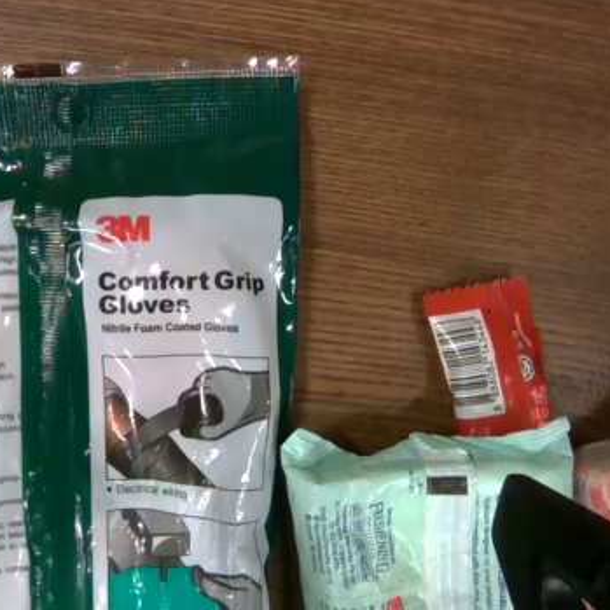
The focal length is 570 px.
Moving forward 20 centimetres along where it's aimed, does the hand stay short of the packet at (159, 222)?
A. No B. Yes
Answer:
A
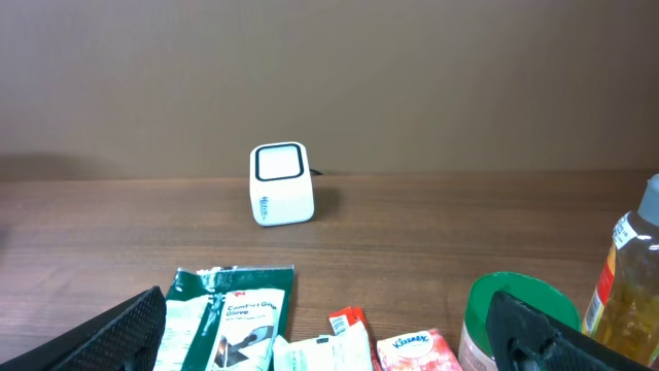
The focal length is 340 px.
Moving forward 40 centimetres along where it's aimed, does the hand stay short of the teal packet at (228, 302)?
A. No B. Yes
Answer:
A
